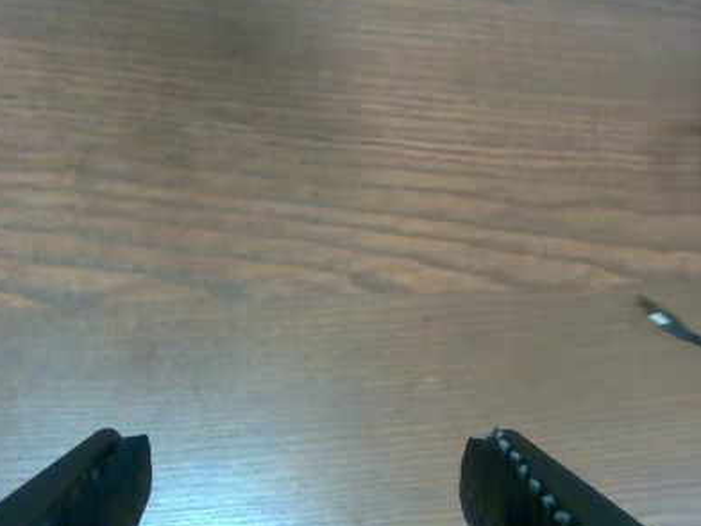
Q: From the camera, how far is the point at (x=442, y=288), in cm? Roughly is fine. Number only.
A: 36
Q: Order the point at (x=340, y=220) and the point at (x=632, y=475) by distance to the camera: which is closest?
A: point at (x=340, y=220)
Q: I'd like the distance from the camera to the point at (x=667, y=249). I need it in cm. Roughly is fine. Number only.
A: 42
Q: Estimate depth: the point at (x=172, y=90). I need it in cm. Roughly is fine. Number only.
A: 31
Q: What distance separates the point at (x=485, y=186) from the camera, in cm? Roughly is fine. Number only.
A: 37
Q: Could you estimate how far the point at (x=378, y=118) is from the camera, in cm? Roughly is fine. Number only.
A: 35
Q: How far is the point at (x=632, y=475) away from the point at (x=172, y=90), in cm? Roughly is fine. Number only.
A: 37
